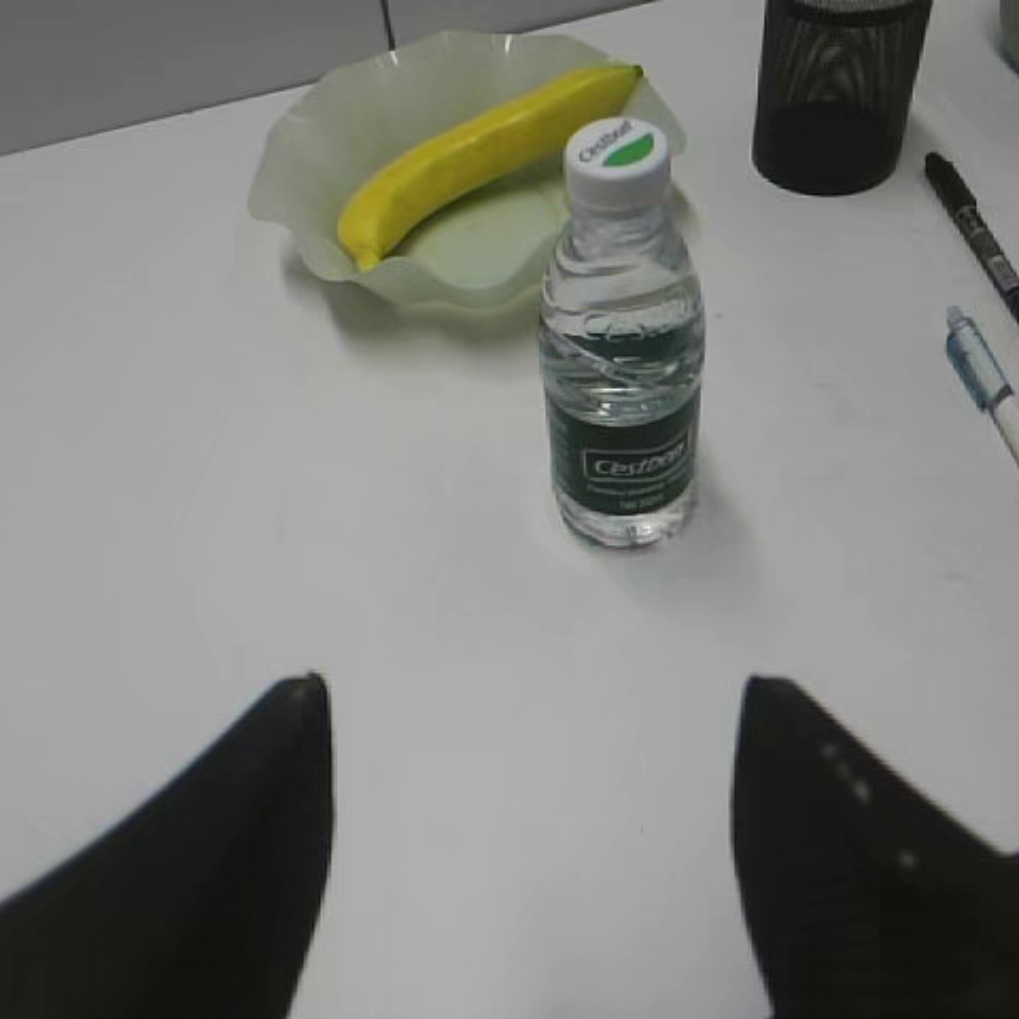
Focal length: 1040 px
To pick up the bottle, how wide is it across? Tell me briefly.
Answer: From the image, the width of the bottle is estimated at 5.4 cm.
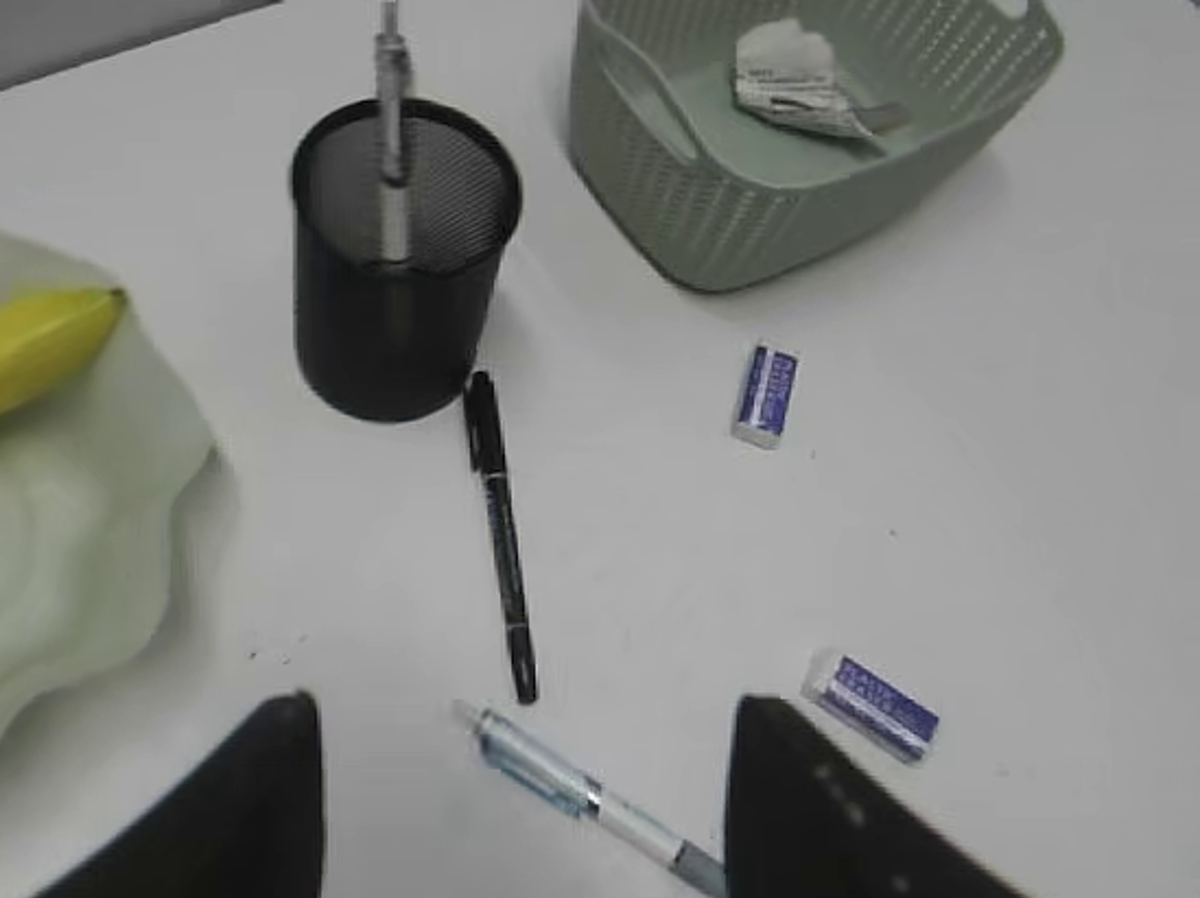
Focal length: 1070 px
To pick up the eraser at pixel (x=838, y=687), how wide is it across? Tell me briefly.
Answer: From the image, the width of the eraser at pixel (x=838, y=687) is estimated at 1.9 cm.
